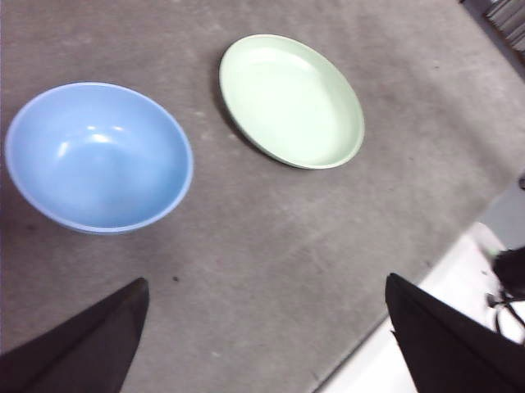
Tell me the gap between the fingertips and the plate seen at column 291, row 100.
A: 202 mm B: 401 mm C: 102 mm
B
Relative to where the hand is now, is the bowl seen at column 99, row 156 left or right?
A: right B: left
B
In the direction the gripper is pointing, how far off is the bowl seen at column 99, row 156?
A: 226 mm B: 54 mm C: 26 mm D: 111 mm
A
